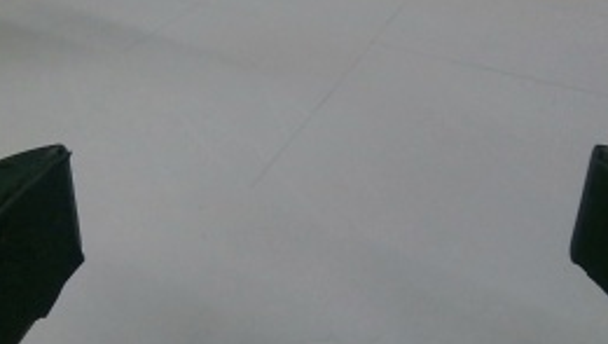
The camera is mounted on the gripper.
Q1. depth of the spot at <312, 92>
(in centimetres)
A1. Approximately 24.9 cm.

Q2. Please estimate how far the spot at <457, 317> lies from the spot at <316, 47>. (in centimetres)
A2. Straight line: 17.3 cm.

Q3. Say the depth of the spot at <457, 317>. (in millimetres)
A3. It's 160 mm away.

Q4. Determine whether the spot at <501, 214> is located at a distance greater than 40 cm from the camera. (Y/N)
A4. N.

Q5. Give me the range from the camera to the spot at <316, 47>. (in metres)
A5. It's roughly 0.283 m from the lens.

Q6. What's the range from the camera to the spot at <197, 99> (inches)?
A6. Approximately 9.5 in.

